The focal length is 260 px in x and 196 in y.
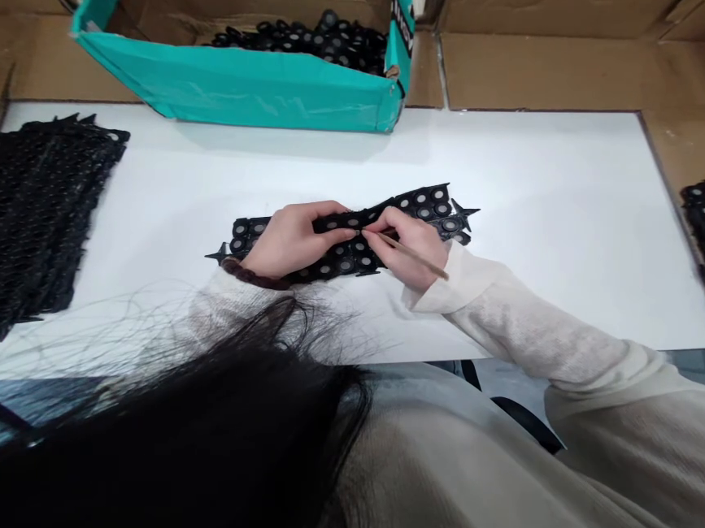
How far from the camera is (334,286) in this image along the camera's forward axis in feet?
0.922

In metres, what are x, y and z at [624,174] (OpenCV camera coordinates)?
(0.349, -0.153, 0.285)

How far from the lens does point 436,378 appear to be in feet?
1.224

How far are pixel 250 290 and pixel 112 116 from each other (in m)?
0.376

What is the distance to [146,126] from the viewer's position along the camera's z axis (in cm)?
34.7

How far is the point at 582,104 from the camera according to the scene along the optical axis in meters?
0.309

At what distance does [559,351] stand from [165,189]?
465mm

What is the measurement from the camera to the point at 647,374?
175 millimetres

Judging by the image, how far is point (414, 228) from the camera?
21.6 cm

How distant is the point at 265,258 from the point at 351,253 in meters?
0.092

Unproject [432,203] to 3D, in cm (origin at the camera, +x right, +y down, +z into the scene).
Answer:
(9.3, -9.4, 28.5)

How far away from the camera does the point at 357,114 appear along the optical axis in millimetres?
280

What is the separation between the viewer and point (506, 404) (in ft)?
1.457

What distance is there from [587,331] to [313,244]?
0.848 feet

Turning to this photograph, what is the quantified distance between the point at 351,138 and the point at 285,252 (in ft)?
0.757

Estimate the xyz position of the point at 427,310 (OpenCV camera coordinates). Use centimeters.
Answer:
(7.2, 5.9, 24.0)

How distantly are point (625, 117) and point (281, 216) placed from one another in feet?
1.632

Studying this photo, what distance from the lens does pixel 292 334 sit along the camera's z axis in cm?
26.6
